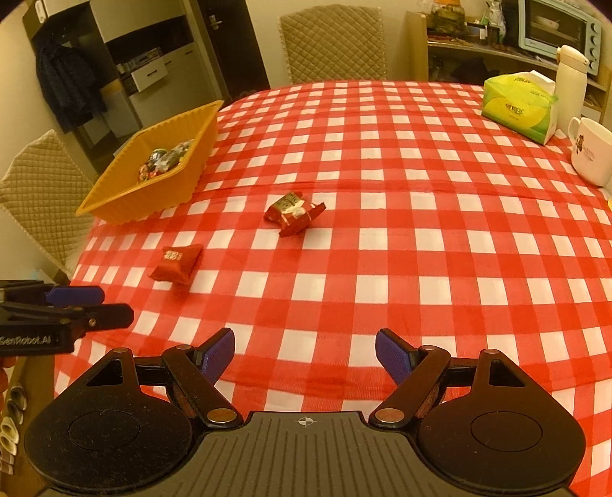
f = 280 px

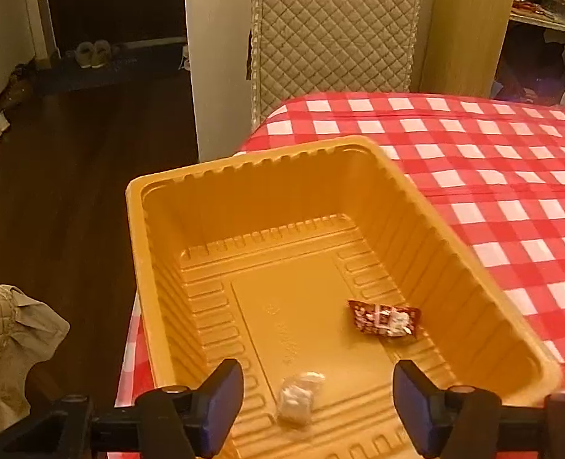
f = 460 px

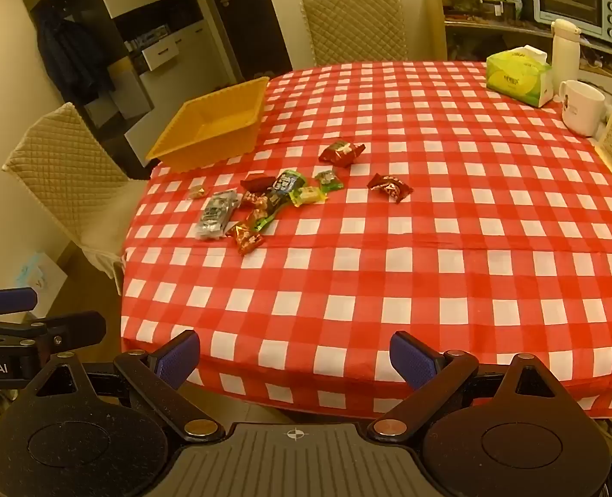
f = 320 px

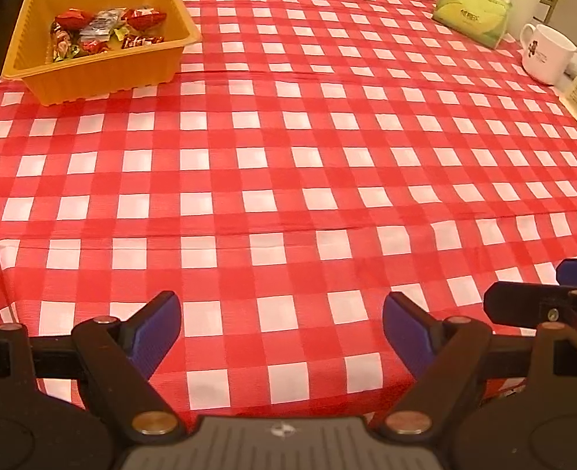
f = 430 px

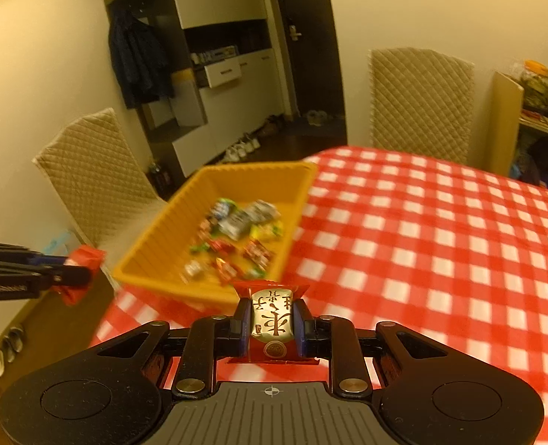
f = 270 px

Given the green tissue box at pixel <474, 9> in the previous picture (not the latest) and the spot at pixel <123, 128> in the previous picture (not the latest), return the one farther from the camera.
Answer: green tissue box at pixel <474, 9> in the previous picture (not the latest)
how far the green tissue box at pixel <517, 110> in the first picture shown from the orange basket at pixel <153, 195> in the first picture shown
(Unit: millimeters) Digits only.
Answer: 587
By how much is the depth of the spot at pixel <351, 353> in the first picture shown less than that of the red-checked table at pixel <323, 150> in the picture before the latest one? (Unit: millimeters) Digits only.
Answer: 231
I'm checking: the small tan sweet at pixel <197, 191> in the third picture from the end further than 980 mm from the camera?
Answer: No
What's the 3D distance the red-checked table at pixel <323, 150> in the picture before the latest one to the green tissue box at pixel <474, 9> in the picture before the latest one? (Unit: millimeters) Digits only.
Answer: 478
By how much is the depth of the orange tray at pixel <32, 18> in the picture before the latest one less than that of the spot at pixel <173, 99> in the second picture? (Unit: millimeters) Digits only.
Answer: 1751
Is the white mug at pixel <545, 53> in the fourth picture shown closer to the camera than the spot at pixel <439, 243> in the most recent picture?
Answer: No
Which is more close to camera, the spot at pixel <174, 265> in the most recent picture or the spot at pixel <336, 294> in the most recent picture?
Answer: spot at pixel <336, 294> in the most recent picture
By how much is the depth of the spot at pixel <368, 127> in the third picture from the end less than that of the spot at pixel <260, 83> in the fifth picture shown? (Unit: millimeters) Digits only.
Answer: 2115
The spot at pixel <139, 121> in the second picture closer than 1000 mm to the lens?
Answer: No
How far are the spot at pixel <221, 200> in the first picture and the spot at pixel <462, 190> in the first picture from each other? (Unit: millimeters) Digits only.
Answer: 303
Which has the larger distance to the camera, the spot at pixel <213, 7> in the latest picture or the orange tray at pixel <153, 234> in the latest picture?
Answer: spot at pixel <213, 7> in the latest picture
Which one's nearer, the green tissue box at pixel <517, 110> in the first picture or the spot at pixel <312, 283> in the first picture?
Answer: spot at pixel <312, 283> in the first picture
